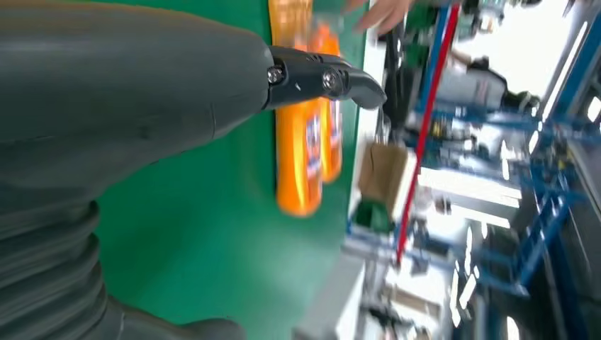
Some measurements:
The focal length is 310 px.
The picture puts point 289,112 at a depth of 438 millimeters.
